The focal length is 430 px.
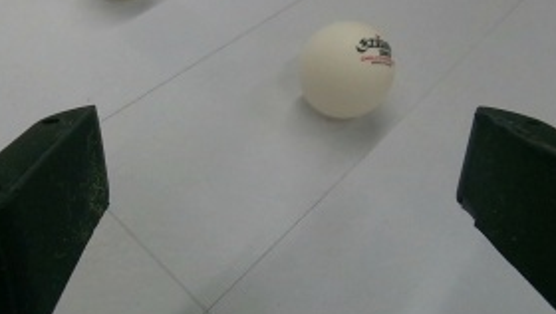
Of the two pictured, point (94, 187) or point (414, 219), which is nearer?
point (94, 187)

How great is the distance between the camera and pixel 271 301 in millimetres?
139

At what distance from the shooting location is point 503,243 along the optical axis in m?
0.089

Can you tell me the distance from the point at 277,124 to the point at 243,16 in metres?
0.080

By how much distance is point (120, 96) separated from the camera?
0.620 ft

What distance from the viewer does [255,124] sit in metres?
0.186

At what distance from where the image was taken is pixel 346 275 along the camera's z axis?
0.147 m

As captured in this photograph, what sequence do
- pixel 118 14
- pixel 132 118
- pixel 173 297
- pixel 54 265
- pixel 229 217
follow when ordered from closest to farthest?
pixel 54 265
pixel 173 297
pixel 229 217
pixel 132 118
pixel 118 14

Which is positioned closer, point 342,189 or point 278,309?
point 278,309

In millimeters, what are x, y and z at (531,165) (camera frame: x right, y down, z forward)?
(46, 2, 81)

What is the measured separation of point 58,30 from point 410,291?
20.2 cm

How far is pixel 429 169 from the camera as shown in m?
0.180

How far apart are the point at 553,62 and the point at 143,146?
0.697 ft

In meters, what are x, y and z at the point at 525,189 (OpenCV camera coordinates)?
(0.046, 0.006, 0.082)

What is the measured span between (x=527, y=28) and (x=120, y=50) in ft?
0.735

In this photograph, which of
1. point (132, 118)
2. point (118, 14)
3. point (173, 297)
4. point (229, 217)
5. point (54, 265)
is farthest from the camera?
point (118, 14)

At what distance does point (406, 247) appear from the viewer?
0.156 metres

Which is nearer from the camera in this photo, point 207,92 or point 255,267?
point 255,267

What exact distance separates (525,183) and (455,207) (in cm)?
9.1

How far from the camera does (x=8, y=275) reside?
63 millimetres

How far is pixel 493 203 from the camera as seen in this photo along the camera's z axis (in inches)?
3.60

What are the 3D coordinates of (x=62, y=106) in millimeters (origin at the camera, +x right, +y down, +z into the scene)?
(-94, -22, 182)

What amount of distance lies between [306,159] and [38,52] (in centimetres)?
14.0
